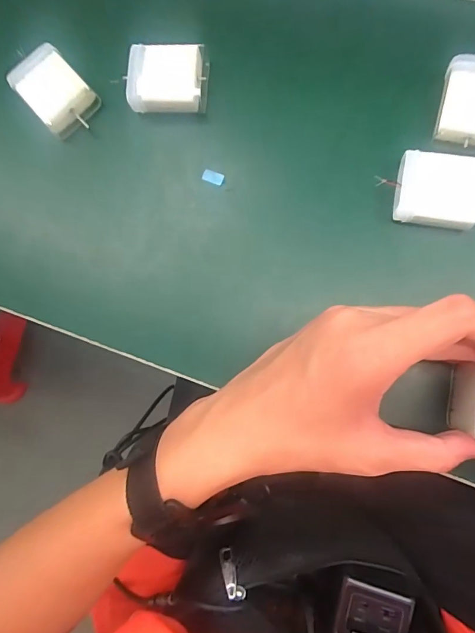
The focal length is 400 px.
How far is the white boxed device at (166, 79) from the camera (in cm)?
26.6
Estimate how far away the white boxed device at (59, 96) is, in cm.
27.9
